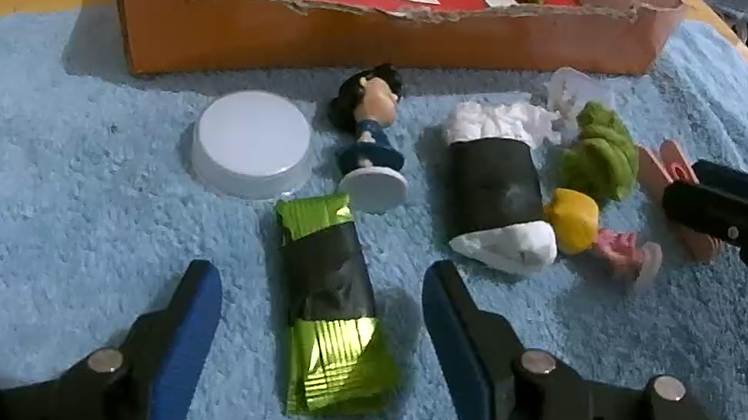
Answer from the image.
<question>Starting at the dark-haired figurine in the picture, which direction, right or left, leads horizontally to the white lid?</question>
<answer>Left</answer>
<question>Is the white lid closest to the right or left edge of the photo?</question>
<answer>Left</answer>
